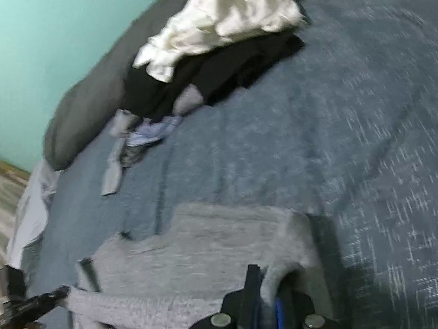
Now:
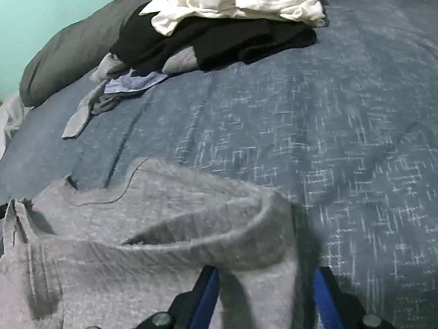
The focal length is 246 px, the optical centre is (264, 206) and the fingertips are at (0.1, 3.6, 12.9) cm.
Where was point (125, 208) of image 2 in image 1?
[179, 249]
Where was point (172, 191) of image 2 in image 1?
[215, 227]
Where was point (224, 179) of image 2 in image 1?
[254, 207]
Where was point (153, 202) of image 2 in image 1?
[201, 239]
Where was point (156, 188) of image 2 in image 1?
[201, 228]
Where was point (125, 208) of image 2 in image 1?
[179, 250]
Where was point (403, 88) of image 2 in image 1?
[392, 72]
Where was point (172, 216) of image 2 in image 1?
[219, 248]
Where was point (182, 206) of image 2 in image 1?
[226, 238]
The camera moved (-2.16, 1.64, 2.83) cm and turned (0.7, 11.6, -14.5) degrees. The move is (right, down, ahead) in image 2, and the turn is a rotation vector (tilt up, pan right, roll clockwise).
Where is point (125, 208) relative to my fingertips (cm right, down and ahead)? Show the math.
Same point in image 1: (179, 250)
Lens distortion: large, but it has little effect on this depth
Without the rotation = (179, 250) rotated by (-0.7, -11.6, 14.5) degrees = (108, 226)
Disparity in y = 226 - 208 = 18 px
Pixels from centre = 226 - 206 = 20 px
Depth = (focal length × move down - pixels from centre × move ahead) / disparity = (246 × 1.64 - 20 × 2.83) / 18 = (403.44 - 56.6) / 18 = 346.84 / 18 = 19.3 cm
Right of the camera ≈ -12.4 cm
Down from the camera ≈ 0.2 cm
From the fingertips = (right, down, depth) - fingertips = (-12.4, 0.2, 19.3) - (0.1, 3.6, 12.9) = (-12.5, -3.4, 6.4) cm
Between the fingers? no
